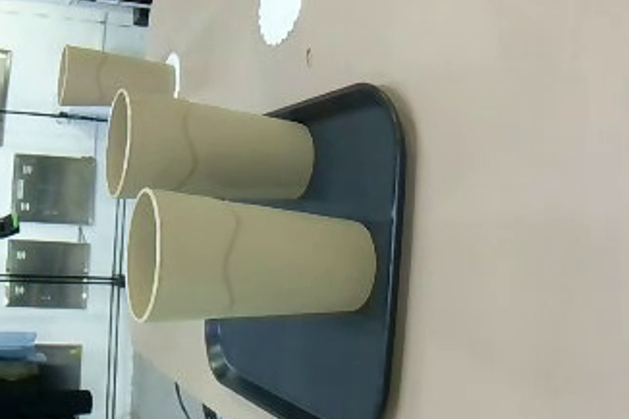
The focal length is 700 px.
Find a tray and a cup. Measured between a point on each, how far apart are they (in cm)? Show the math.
Tray: pixel (317, 371), depth: about 54.8 cm
Cup: pixel (178, 145), depth: about 51.0 cm
Difference in the image plane: about 20.2 cm
Depth difference = 54.8 - 51.0 = 3.8 cm
Distance = sqrt(difference in the image plane^2 + depth difference^2) = sqrt(20.2^2 + 3.8^2) = 20.6 cm
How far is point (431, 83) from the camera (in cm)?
42.2
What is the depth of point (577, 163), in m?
0.31
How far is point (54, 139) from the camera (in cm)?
416.6
